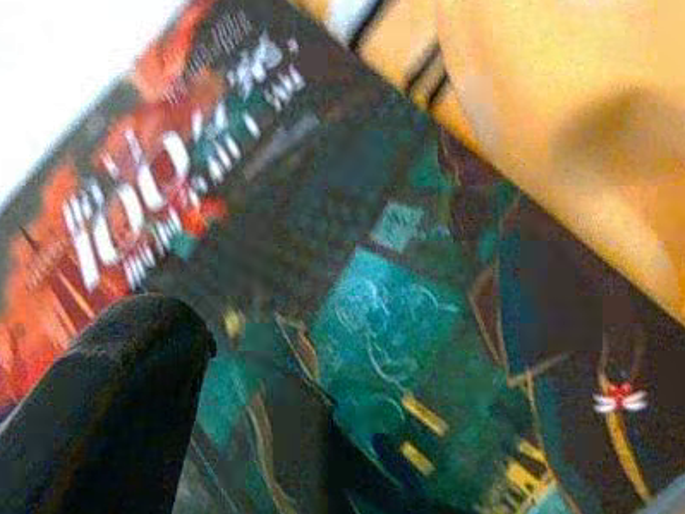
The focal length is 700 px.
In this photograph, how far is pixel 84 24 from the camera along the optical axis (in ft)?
0.904

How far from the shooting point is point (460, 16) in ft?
0.339

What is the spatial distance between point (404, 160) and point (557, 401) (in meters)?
0.050

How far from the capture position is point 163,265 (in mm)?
150

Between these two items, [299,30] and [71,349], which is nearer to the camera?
[71,349]

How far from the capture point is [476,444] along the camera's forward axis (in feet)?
0.292

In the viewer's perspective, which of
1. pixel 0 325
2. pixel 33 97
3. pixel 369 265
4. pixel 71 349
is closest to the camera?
pixel 71 349

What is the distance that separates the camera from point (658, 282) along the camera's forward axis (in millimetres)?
86

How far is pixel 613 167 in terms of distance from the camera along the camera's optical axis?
0.089m

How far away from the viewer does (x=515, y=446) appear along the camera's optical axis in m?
0.085

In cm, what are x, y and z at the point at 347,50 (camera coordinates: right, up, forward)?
(0.1, 4.3, 14.5)

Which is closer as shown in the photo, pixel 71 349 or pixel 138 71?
pixel 71 349

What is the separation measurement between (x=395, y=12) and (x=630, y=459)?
103 millimetres

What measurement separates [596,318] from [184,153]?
109mm

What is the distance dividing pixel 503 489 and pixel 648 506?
0.017 m

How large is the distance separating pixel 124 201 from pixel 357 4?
73 mm

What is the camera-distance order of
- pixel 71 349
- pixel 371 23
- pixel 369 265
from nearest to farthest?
pixel 71 349 → pixel 369 265 → pixel 371 23

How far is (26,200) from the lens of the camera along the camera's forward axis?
209 millimetres

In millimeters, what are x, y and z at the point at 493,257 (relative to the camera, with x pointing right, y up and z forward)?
(22, 0, 98)

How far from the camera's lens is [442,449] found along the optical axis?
0.092 metres

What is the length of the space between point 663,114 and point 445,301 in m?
0.039

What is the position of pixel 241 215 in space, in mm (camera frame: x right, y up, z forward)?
(-20, 8, 140)
